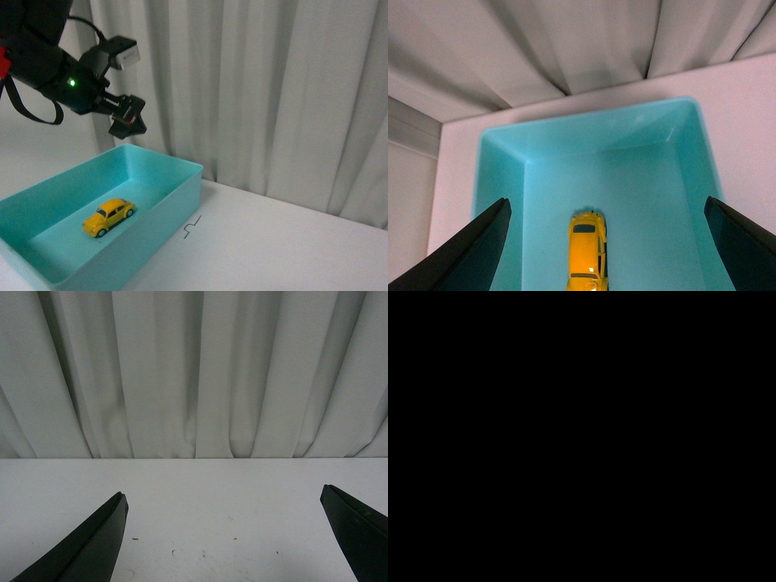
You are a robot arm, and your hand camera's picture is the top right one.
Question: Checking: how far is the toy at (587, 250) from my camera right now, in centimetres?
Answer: around 27.3 centimetres

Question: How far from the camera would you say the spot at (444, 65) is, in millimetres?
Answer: around 298 millimetres

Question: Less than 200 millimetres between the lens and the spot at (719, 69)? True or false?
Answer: false

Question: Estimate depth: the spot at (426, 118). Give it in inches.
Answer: around 15.9 inches

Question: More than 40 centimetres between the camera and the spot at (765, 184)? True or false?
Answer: false

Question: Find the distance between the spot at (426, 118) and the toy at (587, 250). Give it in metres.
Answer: around 0.340 metres

